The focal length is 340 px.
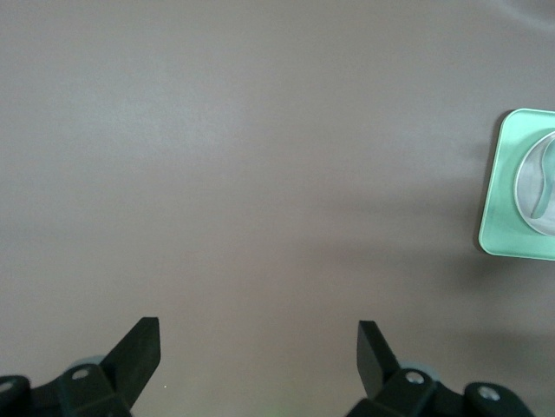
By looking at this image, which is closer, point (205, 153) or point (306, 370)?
point (205, 153)

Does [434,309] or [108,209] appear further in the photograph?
[434,309]

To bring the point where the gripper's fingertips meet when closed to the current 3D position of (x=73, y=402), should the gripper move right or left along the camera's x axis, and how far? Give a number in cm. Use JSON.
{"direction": "left", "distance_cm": 4.8}

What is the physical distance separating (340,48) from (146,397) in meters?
0.744

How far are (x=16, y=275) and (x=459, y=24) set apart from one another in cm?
90.3

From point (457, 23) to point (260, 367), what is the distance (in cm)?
71.3

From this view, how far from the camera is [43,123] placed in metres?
0.573

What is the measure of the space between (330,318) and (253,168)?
0.316m

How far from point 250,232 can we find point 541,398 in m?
0.676

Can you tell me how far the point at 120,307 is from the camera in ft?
2.056

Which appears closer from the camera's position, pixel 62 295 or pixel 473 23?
pixel 473 23

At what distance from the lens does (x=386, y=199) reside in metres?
0.608

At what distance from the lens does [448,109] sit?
58.7 centimetres

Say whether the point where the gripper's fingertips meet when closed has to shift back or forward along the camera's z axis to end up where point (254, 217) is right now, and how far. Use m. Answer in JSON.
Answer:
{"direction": "forward", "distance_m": 0.443}

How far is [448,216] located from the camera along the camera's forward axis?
0.616m

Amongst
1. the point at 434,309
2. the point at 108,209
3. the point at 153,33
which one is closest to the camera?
the point at 153,33

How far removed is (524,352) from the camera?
2.163 ft

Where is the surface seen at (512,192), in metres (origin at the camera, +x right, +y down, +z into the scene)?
(0.422, -0.036, 0.603)

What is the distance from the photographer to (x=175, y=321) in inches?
24.94

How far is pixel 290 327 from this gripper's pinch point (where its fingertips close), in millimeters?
502

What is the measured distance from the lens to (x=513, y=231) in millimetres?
616

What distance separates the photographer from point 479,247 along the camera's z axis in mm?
625

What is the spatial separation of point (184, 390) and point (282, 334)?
0.226 meters

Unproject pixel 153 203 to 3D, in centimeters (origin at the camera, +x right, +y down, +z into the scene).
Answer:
(-22.7, -1.5, 59.9)

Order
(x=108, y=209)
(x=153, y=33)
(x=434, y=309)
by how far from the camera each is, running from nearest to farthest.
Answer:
1. (x=153, y=33)
2. (x=108, y=209)
3. (x=434, y=309)

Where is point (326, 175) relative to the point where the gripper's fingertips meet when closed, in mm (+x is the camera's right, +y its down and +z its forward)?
(93, -127, 435)

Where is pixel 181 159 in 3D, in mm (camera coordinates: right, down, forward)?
(-173, -92, 589)
